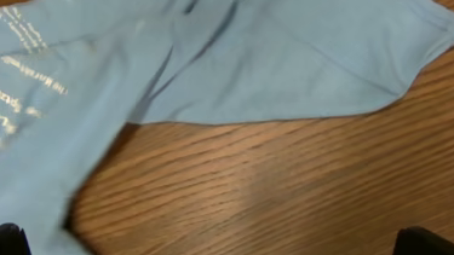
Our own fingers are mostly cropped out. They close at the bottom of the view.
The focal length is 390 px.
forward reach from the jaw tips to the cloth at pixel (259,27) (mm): 251
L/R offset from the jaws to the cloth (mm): 40 to the right
